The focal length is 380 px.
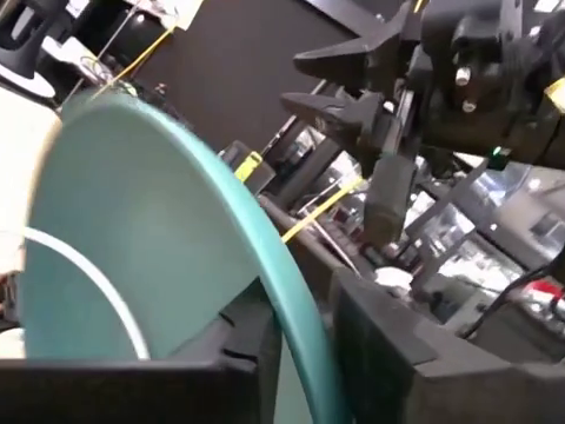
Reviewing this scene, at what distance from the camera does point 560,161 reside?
8.20 inches

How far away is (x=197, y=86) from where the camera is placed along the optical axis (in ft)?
7.904

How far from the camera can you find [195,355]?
0.057 m

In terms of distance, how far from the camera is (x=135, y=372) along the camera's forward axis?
0.111ft

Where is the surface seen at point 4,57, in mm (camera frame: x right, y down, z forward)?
(-1094, -609, 1433)

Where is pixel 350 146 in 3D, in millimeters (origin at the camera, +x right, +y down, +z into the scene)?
(43, -41, 245)

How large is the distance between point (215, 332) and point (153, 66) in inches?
107.06

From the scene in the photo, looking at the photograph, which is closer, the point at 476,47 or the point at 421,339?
the point at 421,339

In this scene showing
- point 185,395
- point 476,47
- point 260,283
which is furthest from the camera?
point 476,47

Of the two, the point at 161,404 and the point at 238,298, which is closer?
the point at 161,404

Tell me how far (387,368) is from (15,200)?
75.9cm

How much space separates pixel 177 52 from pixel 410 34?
99.58 inches

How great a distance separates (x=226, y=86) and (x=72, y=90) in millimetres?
892

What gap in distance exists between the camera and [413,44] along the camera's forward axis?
23.3 cm

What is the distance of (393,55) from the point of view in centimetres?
24.1

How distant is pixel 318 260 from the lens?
0.775m

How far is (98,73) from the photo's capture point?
193.9cm

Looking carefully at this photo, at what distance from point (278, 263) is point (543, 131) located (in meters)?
0.183

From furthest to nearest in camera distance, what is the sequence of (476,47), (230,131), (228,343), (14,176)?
(230,131) > (14,176) > (476,47) > (228,343)

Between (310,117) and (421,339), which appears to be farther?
(310,117)

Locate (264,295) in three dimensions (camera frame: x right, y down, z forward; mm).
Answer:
(-4, 18, 82)

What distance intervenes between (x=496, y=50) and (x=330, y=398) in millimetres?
166

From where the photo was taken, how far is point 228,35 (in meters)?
2.427
